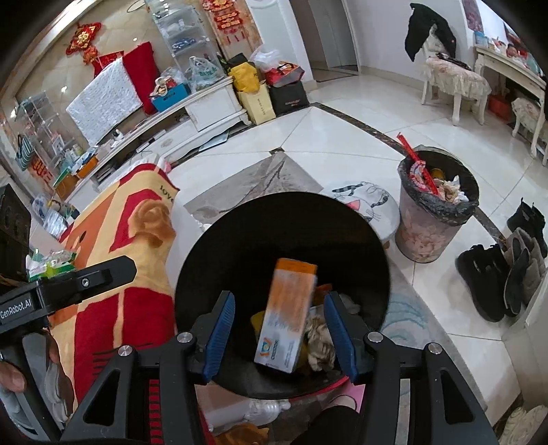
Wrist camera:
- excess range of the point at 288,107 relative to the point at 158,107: 0.32 meters
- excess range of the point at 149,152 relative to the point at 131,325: 1.27 meters
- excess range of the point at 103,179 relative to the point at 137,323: 1.26 meters
